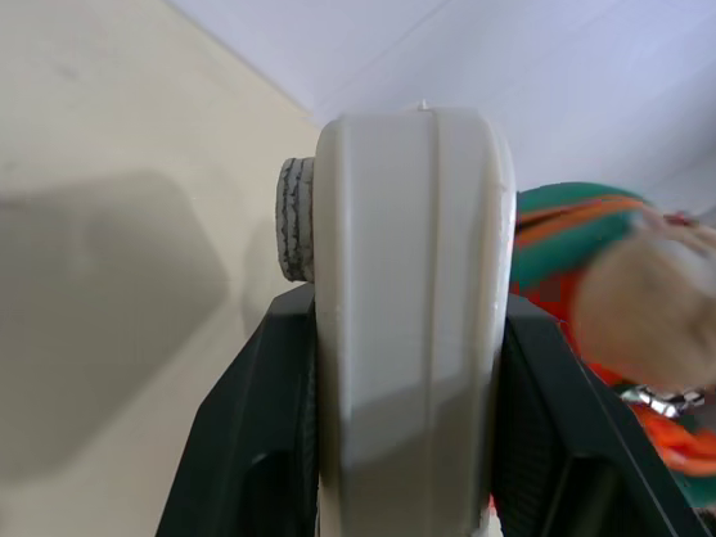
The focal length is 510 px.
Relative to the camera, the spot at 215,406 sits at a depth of 6.2 cm.
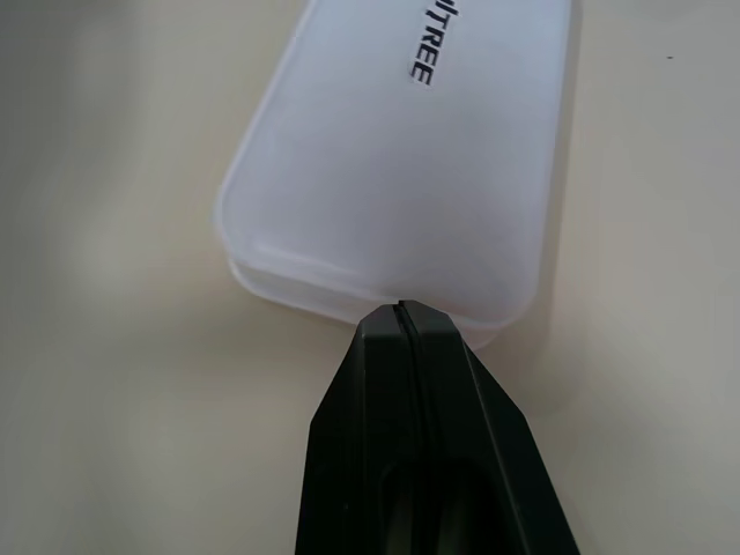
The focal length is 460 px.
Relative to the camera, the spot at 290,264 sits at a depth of 9.9 cm.
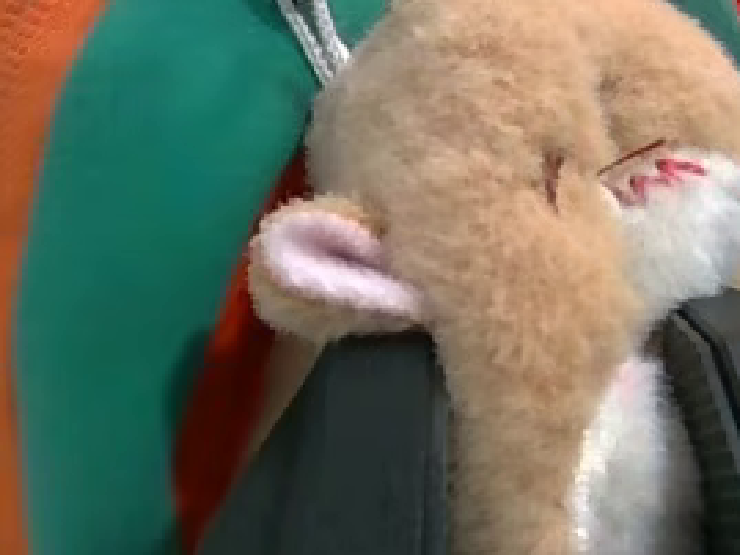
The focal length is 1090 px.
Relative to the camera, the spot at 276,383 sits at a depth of 9.8 cm.
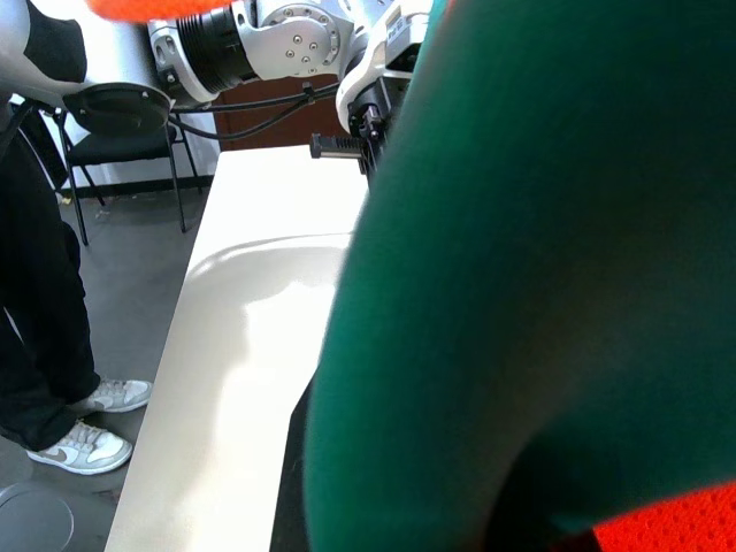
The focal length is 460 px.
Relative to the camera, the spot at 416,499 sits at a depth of 6.4 cm.
